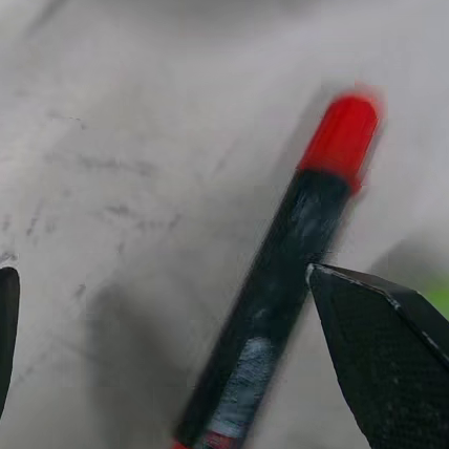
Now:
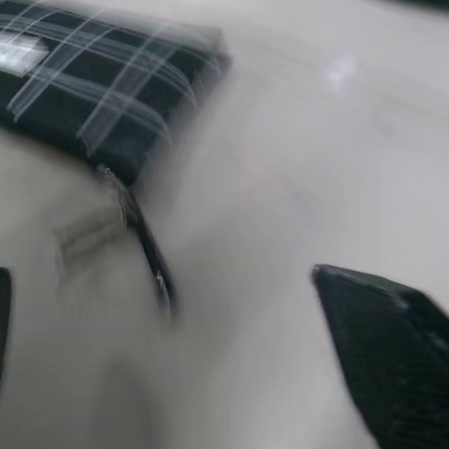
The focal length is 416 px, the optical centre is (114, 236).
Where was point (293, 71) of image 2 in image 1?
out of view
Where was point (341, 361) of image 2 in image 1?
on the gripper
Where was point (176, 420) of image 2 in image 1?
out of view
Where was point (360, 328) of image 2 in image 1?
on the gripper
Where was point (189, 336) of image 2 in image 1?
out of view
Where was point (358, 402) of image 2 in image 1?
on the gripper
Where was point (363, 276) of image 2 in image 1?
on the gripper
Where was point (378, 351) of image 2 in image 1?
on the gripper
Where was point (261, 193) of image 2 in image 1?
out of view
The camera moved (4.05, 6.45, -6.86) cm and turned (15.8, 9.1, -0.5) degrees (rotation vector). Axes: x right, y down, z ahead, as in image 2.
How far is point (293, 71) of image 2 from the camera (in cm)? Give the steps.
In image 1: out of view, so can't triangulate
Estimated depth ≈ 23.7 cm
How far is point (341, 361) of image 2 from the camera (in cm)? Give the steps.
In image 1: it moves with the camera, so can't triangulate
Estimated depth ≈ 8.8 cm
